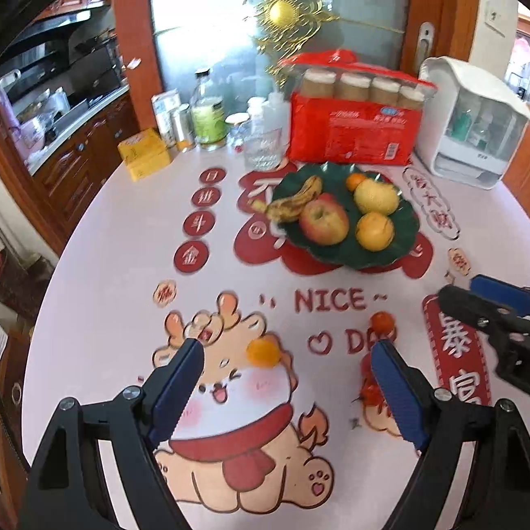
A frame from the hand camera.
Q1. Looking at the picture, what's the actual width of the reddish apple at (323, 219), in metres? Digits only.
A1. 0.062

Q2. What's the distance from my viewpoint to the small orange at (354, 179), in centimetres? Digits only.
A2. 39.4

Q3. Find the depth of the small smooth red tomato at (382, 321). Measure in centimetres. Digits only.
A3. 27.5

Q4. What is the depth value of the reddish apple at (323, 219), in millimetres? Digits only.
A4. 311

